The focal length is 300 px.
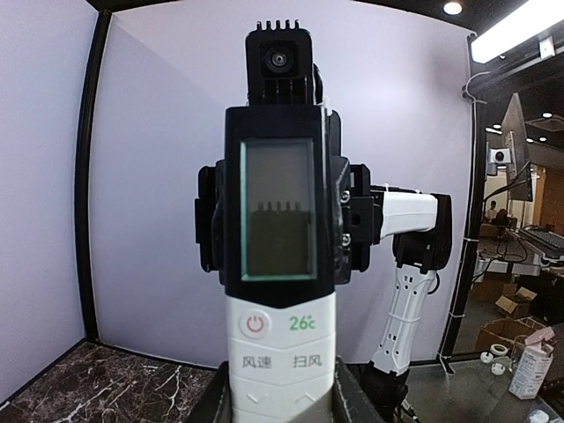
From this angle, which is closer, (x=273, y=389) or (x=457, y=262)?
(x=273, y=389)

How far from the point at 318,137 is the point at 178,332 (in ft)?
2.59

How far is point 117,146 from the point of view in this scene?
699mm

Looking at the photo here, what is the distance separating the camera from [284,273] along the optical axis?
0.08 meters

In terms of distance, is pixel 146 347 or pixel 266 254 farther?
pixel 146 347

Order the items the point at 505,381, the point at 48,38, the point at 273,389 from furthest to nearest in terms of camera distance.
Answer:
the point at 505,381, the point at 48,38, the point at 273,389

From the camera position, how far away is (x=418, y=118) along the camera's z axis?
2.102ft

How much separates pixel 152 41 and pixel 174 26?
70 millimetres

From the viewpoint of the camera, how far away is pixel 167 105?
0.68 m

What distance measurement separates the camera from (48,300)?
1.918 feet

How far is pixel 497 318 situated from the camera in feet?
7.85

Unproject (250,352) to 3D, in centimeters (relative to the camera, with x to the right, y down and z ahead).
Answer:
(-0.7, 4.0, 8.0)

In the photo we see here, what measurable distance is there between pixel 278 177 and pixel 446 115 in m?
0.73

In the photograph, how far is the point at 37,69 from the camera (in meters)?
0.48

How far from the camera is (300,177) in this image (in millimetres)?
82

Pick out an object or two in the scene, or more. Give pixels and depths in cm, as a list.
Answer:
- remote control (280, 300): 8.0 cm

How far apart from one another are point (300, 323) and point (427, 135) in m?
0.70

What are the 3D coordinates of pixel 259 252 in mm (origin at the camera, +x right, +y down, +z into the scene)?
(-4, 11, 81)
